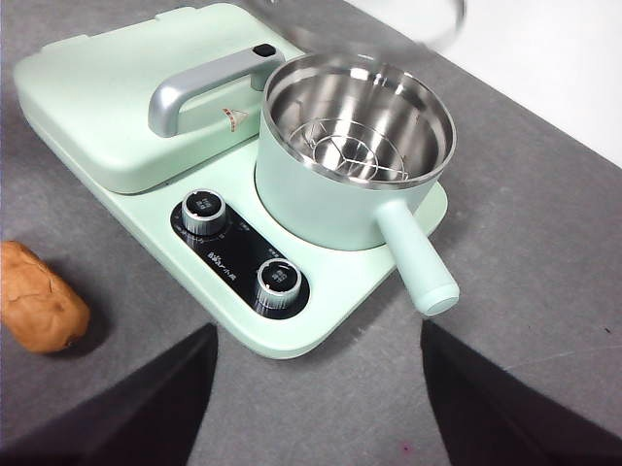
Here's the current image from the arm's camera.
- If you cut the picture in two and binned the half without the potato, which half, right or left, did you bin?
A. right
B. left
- A
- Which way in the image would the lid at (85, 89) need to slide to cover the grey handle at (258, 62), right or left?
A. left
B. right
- B
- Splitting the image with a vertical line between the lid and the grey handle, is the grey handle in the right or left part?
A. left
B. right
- B
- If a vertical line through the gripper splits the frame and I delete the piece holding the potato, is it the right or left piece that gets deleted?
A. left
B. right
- A
